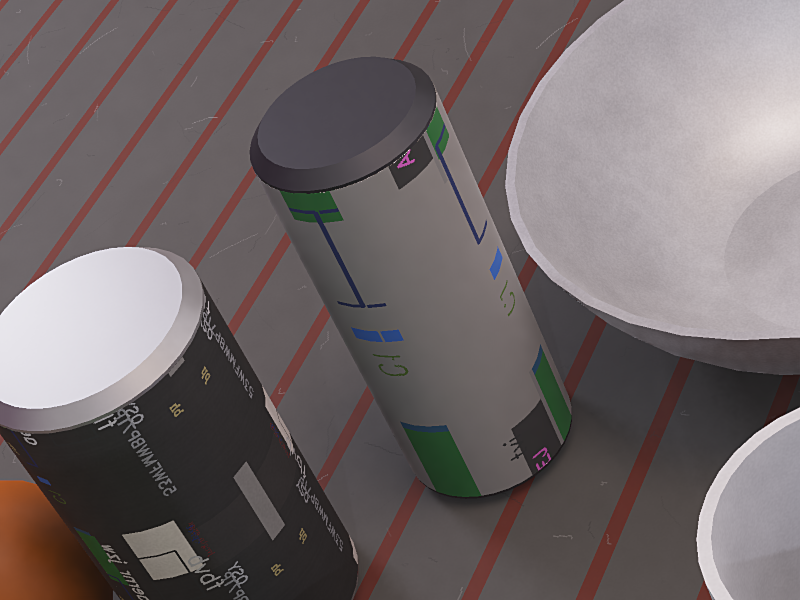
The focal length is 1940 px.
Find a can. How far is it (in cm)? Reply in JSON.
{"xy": [413, 273], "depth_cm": 51.8}
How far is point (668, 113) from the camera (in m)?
0.64
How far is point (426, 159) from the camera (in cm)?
50.4
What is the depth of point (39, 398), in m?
0.49
